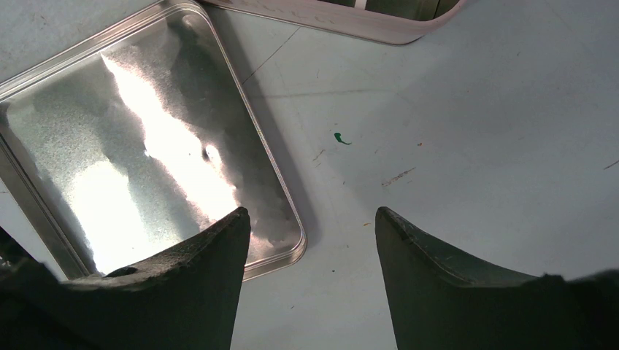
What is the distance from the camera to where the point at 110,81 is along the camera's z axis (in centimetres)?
20.7

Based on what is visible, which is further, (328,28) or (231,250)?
(328,28)

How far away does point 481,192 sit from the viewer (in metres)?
0.21

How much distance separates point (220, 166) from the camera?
0.714 ft

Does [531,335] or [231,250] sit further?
[231,250]

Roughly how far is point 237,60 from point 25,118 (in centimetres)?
15.8

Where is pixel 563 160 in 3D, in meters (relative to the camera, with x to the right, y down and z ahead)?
(0.162, -0.010, 0.200)

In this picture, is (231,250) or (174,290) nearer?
(174,290)

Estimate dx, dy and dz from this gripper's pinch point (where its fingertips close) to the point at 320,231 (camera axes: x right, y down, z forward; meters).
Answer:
(0.007, 0.022, 0.076)

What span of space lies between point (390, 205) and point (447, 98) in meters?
0.08

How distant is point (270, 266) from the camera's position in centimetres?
23.5

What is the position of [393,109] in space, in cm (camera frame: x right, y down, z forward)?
(5.2, -4.2, 20.0)

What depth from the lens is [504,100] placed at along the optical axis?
0.19 meters

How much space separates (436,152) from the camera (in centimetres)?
20.5

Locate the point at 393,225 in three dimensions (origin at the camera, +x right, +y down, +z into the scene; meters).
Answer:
(0.030, 0.018, 0.114)

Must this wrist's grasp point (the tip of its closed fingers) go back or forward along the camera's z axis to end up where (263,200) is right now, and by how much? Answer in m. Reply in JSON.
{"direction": "forward", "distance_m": 0.073}

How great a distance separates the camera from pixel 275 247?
23.1 cm

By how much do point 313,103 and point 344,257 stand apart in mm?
111

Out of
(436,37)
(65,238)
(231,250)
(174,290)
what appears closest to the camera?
(174,290)

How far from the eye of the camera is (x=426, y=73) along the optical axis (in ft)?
0.63

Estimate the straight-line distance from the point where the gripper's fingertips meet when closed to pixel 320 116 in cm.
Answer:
7.9

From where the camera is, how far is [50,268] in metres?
0.25

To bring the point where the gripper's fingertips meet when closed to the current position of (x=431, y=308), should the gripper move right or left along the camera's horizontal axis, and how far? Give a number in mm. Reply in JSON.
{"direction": "right", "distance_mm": 31}

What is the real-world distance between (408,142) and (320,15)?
0.10 meters

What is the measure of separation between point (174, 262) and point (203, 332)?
22 millimetres

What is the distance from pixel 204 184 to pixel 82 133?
92mm

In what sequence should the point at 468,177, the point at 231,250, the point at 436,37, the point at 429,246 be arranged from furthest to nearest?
1. the point at 468,177
2. the point at 436,37
3. the point at 231,250
4. the point at 429,246
